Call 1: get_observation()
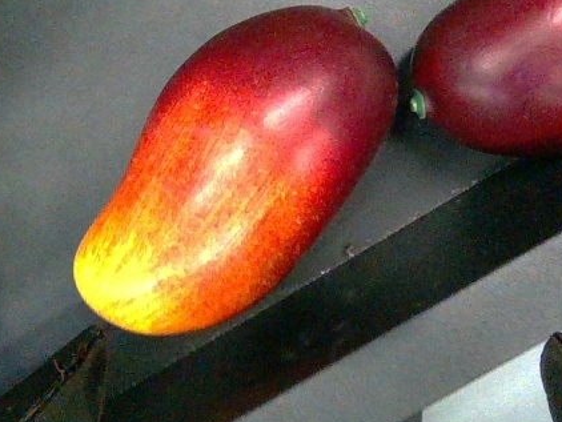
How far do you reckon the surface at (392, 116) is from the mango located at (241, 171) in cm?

Roughly 5.1 centimeters in a straight line.

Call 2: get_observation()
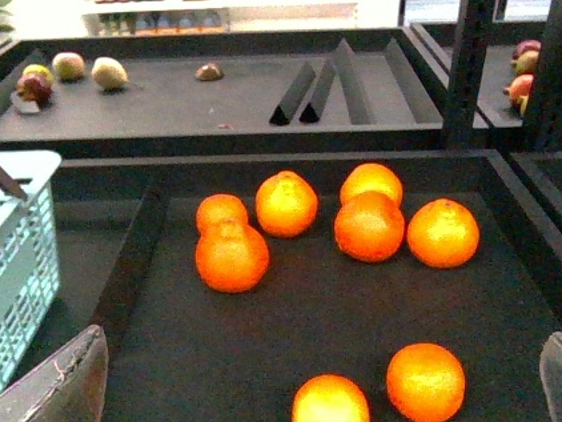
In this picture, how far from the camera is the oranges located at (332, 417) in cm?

The camera is 47.6 centimeters from the oranges located at (332, 417).

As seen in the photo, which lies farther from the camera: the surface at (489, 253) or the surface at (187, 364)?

The surface at (489, 253) is more distant.

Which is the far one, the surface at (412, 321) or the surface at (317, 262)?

the surface at (317, 262)

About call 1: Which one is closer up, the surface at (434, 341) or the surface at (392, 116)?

Should be the surface at (434, 341).

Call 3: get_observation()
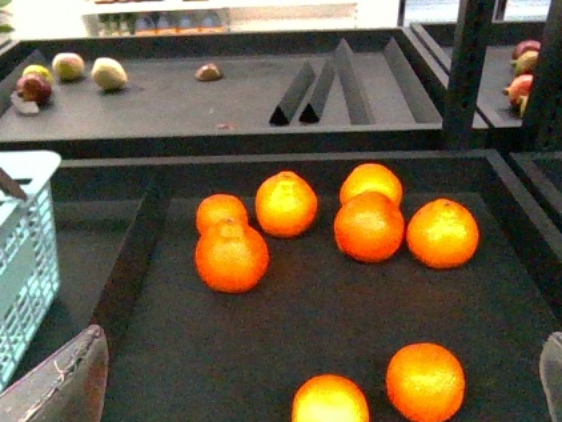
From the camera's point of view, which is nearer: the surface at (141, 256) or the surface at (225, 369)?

The surface at (225, 369) is in front.

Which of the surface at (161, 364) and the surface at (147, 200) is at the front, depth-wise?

Closer: the surface at (161, 364)

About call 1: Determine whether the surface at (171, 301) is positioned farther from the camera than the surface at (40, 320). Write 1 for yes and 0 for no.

0

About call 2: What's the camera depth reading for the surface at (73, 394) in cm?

Maybe 8.3 centimeters.

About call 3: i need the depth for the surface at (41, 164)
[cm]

Around 61.4 centimeters.

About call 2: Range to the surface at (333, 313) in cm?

The surface at (333, 313) sits about 67.2 centimeters away.

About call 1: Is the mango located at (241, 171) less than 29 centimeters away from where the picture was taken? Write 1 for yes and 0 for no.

1

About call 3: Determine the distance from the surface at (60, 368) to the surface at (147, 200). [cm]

Around 75.8 centimeters.

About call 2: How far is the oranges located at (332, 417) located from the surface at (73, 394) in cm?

roughly 43.1 centimeters

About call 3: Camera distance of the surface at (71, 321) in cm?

Close to 66.0 centimeters.

